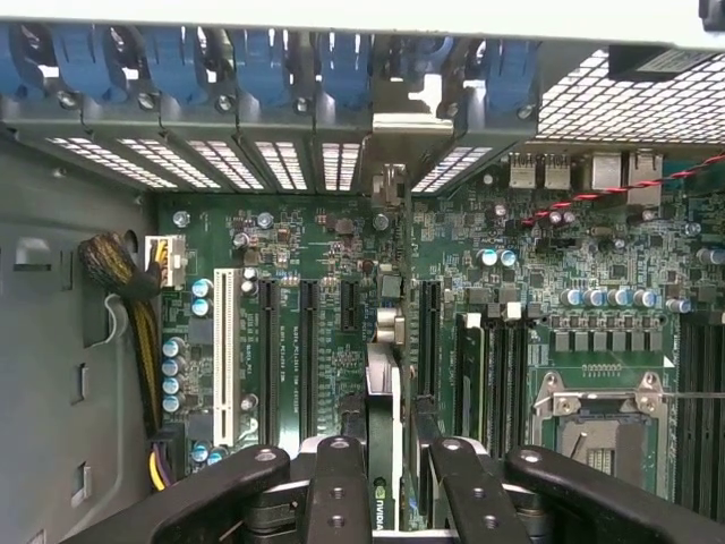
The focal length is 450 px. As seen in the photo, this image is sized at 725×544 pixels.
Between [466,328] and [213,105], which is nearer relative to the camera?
[213,105]

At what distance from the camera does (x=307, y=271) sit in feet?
0.749

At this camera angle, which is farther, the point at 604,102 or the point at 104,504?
the point at 104,504

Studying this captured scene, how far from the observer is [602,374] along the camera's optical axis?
9.39 inches

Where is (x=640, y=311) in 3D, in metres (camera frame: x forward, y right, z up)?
(0.240, 0.152, -0.018)

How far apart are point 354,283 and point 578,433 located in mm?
145

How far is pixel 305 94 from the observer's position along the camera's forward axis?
118mm

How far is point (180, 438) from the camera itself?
0.720 ft

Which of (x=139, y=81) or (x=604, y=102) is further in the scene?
(x=604, y=102)

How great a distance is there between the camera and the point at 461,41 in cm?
11.0

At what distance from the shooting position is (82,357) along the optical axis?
0.553 feet

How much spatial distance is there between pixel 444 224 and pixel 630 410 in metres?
0.143

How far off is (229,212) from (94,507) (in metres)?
0.140

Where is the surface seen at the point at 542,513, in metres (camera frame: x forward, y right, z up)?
(0.094, 0.039, -0.050)

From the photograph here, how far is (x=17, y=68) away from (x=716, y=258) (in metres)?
0.302

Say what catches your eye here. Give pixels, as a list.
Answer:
- gpu [386,374]

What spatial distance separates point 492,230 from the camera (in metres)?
0.234

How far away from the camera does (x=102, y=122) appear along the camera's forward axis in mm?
117
